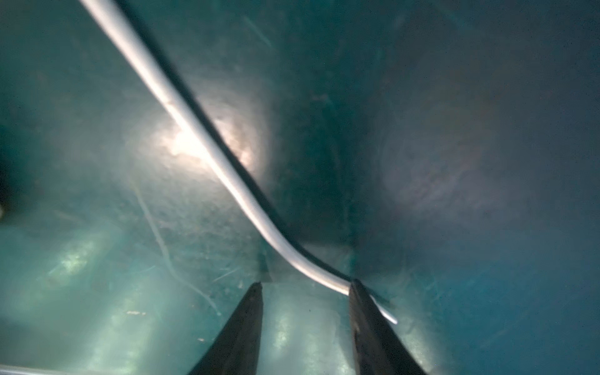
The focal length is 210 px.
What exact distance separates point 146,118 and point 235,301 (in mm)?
95

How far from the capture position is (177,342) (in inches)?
5.59

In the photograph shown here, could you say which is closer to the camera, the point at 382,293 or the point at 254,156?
the point at 254,156

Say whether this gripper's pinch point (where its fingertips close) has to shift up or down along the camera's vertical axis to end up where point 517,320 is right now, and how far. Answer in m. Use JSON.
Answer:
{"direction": "down", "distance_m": 0.023}

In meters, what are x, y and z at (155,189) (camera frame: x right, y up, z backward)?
(-0.053, -0.006, -0.076)

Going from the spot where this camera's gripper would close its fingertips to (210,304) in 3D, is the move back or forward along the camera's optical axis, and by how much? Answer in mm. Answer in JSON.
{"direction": "forward", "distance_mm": 21}

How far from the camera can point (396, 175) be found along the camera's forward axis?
0.07m

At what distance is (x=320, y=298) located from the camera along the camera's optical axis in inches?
4.25

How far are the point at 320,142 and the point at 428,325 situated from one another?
0.12 m

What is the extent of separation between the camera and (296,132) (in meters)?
0.06

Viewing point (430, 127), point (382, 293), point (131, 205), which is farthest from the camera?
point (382, 293)

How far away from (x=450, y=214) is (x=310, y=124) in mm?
61

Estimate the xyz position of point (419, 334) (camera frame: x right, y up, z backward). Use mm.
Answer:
(69, -88, -123)

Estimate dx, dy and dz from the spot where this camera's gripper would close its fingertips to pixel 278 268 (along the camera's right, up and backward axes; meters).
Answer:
(-0.010, 0.009, -0.003)

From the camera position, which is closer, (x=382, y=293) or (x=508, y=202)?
(x=508, y=202)

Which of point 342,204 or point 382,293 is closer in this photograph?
point 342,204

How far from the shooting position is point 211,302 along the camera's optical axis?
0.376 ft

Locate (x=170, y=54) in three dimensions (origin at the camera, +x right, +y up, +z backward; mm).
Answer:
(-34, 28, -54)

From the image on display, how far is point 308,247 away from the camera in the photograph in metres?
0.09

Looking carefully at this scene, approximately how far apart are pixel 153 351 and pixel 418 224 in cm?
19.7

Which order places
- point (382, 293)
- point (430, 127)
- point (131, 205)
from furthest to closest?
point (382, 293)
point (131, 205)
point (430, 127)

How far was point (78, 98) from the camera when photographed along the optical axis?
0.199 feet

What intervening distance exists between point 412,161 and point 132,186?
0.10 metres

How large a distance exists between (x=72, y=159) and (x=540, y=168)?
15.3 centimetres

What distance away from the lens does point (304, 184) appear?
0.07 m

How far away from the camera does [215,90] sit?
5.8 cm

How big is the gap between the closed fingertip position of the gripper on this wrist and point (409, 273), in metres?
0.05
